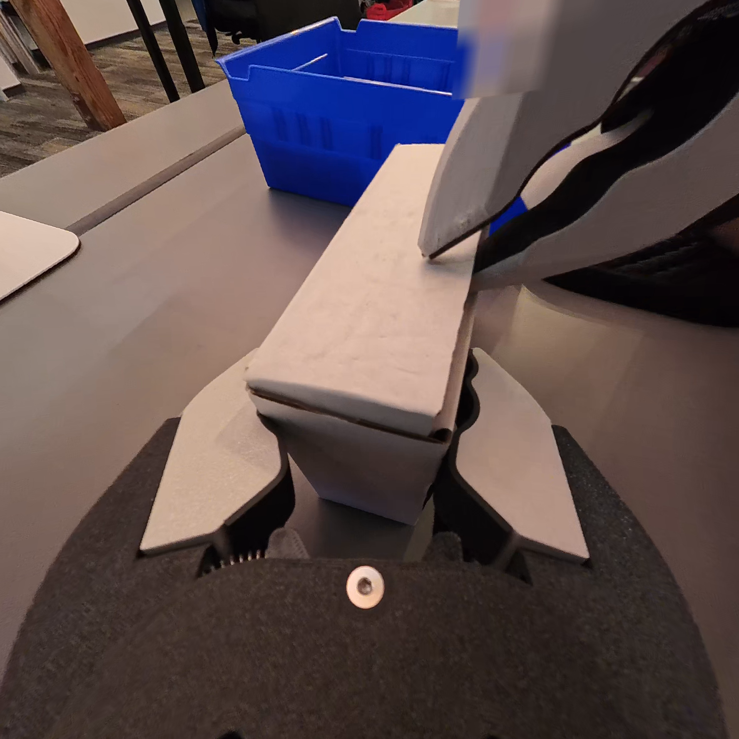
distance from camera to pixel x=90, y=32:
3.354 meters
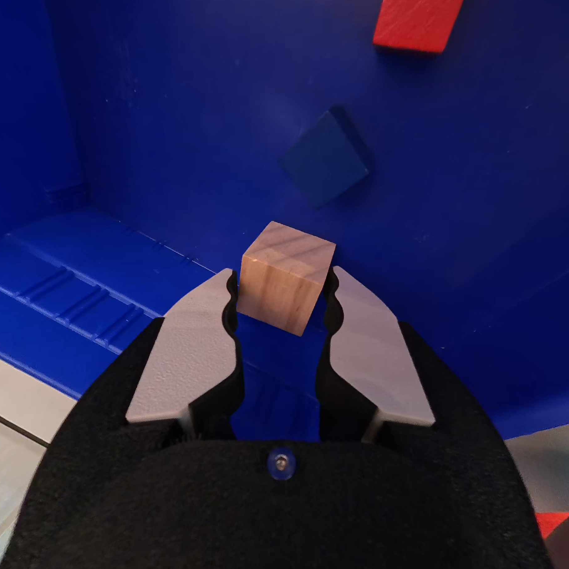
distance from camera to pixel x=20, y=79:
0.120 meters
